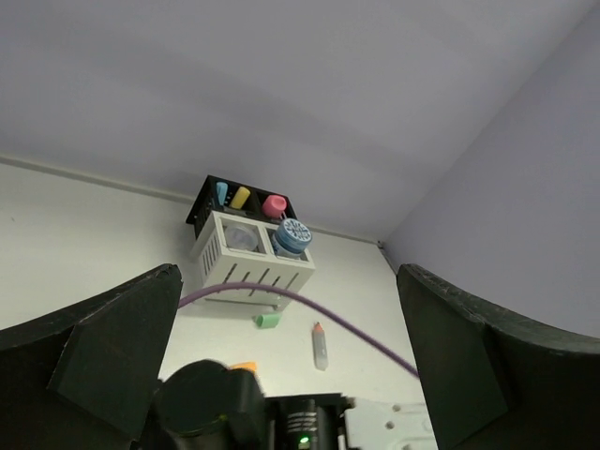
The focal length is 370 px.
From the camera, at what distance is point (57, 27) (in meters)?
0.570

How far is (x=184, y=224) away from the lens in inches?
30.40

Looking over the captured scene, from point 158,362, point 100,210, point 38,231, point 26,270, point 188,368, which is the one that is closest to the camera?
point 158,362

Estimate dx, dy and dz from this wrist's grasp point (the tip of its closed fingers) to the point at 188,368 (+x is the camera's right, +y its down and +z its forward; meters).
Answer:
(-0.082, 0.091, 0.133)

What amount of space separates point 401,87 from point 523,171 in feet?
1.222

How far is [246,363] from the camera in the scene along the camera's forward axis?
593mm

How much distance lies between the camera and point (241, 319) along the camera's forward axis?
2.187ft

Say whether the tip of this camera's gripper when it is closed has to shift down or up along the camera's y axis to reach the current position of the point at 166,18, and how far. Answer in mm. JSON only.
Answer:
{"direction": "up", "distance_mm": 370}

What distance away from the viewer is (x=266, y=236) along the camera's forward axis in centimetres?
66.8

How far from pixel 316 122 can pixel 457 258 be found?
0.539 metres

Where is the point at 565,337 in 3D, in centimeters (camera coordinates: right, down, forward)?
(5.3, 2.2, 7.3)

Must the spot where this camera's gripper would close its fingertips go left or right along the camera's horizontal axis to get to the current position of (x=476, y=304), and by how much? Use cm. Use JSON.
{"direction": "right", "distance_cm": 5.2}

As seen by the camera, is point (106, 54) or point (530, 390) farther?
point (106, 54)

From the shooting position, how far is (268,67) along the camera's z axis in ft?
2.352

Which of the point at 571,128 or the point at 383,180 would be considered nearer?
the point at 571,128

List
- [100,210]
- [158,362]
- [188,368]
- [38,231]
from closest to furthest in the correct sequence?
[158,362], [188,368], [38,231], [100,210]

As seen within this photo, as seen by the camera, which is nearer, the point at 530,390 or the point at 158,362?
the point at 530,390

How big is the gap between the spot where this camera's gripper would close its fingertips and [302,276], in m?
0.529

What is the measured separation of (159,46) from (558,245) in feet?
2.992

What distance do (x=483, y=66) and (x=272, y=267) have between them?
70.8cm

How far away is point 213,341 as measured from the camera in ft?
1.972

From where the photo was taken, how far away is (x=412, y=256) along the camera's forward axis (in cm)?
113.3

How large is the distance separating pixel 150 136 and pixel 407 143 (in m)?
0.629

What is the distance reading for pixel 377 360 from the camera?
77.7cm

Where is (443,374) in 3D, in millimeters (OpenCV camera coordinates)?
(40, 41, 103)

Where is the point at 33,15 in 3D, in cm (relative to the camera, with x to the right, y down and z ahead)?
(-40.8, -32.5, 55.1)

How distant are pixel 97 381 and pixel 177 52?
682mm
